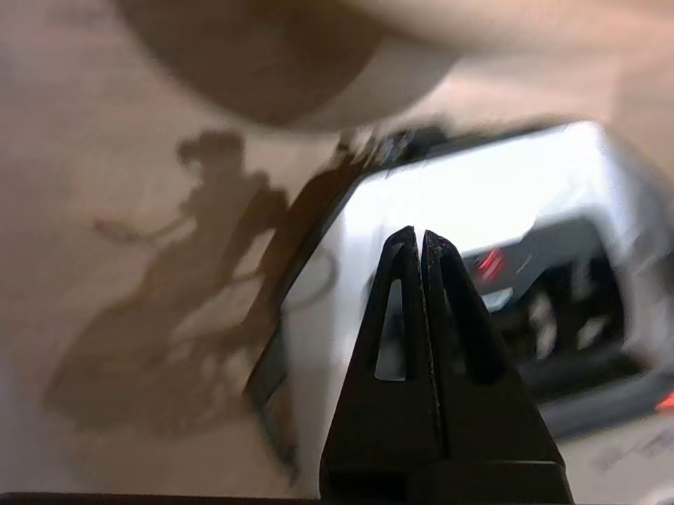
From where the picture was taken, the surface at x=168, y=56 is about 659 millimetres away.
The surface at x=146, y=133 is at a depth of 697 millimetres.
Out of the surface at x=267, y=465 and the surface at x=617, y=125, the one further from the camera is the surface at x=267, y=465.
